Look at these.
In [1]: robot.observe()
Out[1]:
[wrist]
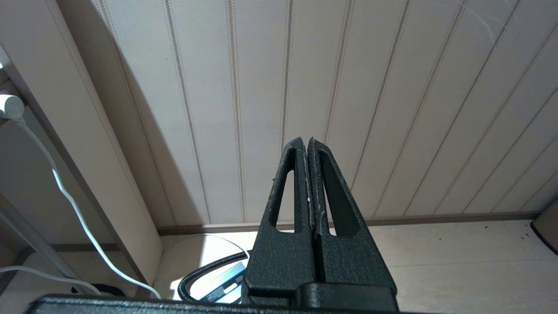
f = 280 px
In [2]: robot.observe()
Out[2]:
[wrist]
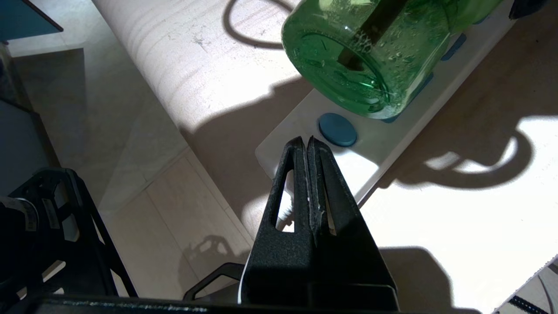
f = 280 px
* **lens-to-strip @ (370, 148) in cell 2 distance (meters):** 0.13
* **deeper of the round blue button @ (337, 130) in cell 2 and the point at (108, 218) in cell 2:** point at (108, 218) in cell 2
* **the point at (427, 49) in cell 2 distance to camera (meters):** 0.09
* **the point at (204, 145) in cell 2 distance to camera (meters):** 0.19
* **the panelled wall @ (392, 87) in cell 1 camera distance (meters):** 0.77
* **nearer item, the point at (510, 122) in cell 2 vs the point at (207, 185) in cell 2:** point at (510, 122) in cell 2
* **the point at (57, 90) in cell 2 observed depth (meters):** 1.40
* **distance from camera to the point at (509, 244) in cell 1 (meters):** 1.16
